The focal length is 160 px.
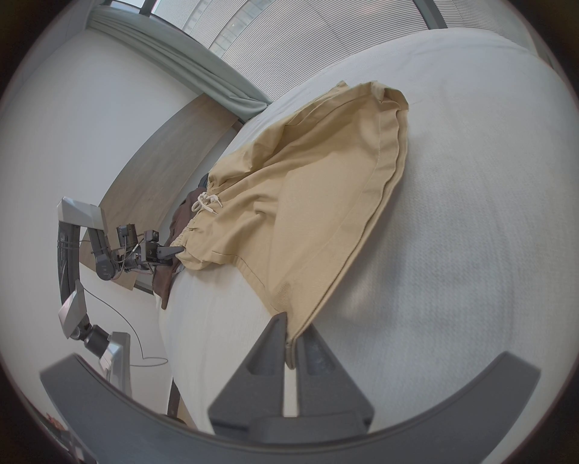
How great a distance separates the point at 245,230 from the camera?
200 mm

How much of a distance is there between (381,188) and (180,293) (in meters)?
0.413

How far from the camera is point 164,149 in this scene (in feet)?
2.525

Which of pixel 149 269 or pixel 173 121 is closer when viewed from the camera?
pixel 149 269

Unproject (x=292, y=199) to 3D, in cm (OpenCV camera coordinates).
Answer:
(0.4, -3.2, 15.2)

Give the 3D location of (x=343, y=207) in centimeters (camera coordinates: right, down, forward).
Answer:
(4.4, -2.0, 12.1)

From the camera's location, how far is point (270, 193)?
20.3cm

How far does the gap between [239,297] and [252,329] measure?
42mm

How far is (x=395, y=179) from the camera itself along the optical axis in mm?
96

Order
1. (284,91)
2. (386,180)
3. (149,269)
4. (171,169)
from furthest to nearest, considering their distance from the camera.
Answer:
(284,91) > (171,169) > (149,269) > (386,180)

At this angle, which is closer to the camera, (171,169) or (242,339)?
(242,339)

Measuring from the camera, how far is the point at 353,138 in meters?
0.144

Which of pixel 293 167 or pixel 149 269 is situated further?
pixel 149 269

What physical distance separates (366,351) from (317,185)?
13.7cm

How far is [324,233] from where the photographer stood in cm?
11.9

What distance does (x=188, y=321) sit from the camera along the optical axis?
8.50 inches

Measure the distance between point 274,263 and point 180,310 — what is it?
0.280m

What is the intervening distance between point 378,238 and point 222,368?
0.189 m

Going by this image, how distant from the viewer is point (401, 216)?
8.9 centimetres

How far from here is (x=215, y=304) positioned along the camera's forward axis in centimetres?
18.5

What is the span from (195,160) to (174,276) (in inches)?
34.51

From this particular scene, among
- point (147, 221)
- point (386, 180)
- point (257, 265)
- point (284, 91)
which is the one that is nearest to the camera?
point (386, 180)

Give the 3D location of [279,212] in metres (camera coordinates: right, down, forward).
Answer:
(-0.009, -0.019, 0.151)
